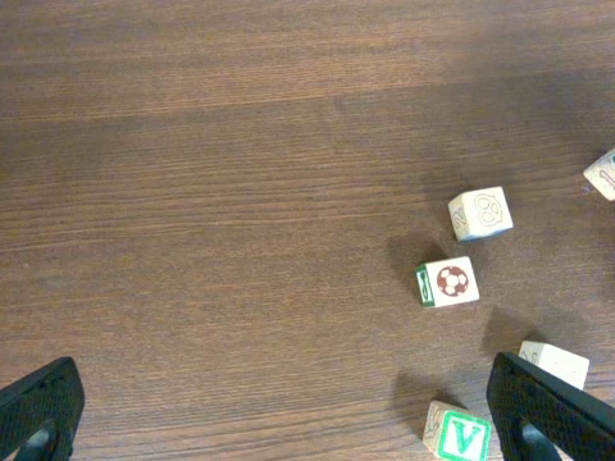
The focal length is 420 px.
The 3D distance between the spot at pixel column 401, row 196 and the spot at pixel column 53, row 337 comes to 29 cm.
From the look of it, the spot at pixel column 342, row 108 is 35 cm from the camera.
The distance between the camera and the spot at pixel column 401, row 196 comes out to 33 cm.
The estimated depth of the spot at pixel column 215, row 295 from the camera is 31 cm.
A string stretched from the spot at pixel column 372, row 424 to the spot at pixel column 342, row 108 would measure 24 cm.
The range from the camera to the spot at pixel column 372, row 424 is 29 cm.
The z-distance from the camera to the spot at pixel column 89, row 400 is 29 cm.
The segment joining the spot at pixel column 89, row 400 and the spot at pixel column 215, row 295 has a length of 12 cm.
